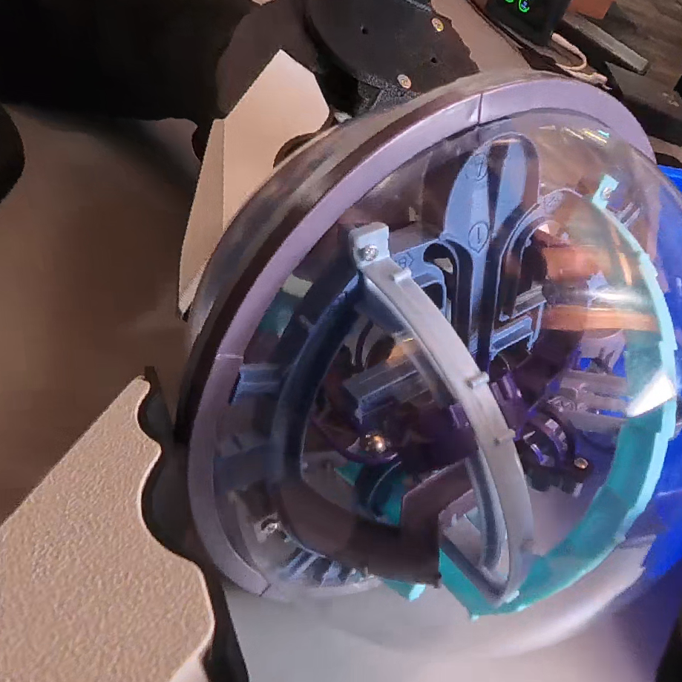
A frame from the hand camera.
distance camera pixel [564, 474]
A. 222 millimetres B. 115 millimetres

B. 115 millimetres

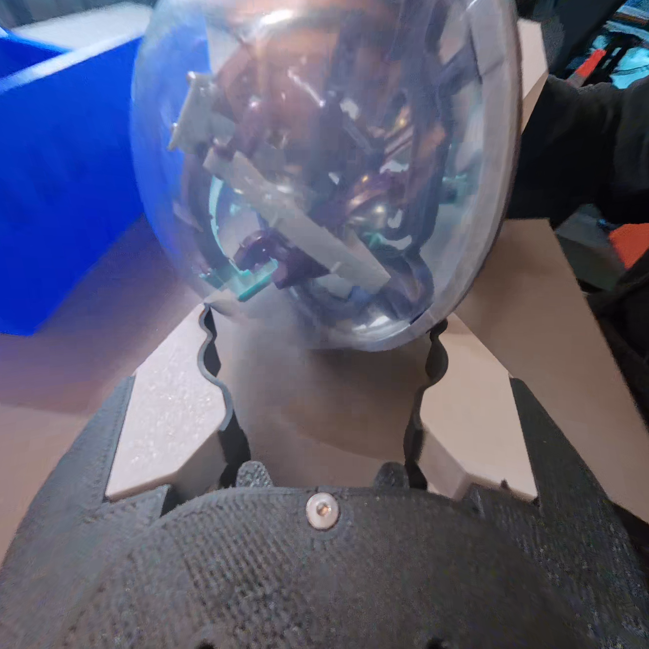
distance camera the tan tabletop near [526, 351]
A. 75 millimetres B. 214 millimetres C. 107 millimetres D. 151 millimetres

B. 214 millimetres

